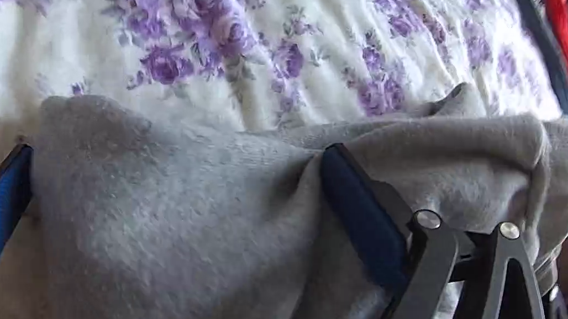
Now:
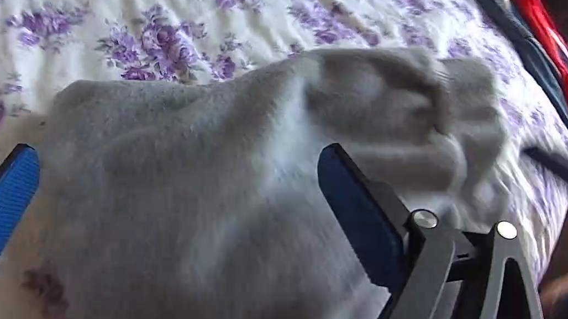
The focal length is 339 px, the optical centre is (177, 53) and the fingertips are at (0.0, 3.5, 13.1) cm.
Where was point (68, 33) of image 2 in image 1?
out of view
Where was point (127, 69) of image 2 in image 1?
[149, 51]
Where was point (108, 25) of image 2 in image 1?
out of view
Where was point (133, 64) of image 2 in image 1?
[160, 43]
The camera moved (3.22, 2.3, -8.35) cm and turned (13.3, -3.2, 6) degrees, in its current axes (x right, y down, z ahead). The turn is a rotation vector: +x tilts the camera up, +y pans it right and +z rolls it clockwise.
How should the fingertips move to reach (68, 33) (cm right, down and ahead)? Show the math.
In image 1: out of view, so can't triangulate
Estimated depth ≈ 24.5 cm
Right of the camera ≈ -8.2 cm
Down from the camera ≈ -1.5 cm
From the fingertips = (right, down, depth) - fingertips = (-8.2, -1.5, 24.5) - (0.0, 3.5, 13.1) = (-8.2, -5.0, 11.4) cm
Between the fingers? no
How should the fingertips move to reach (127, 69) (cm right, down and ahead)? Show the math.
In image 1: (149, 51)
Lens distortion: small
Corrected for the turn = (149, 51) rotated by (-13.3, 3.2, -6) degrees = (172, 133)
Shift in y = 133 - 69 = 64 px
Pixels from centre = 133 - 53 = 80 px
Depth = (focal length * move down - pixels from centre * move ahead) / shift = (339 * 2.3 - 80 * (-8.35)) / 64 = (779.7 - (-668)) / 64 = 1447.7 / 64 = 22.6 cm
Right of the camera = (x - centre x) * depth / focal length = (127 - 177) * 22.6 / 339 = -3.3 cm
Down from the camera = (y - centre y) * depth / focal length = (69 - 53) * 22.6 / 339 = 1.1 cm
From the fingertips = (right, down, depth) - fingertips = (-3.3, 1.1, 22.6) - (0.0, 3.5, 13.1) = (-3.3, -2.4, 9.5) cm
Between the fingers? no
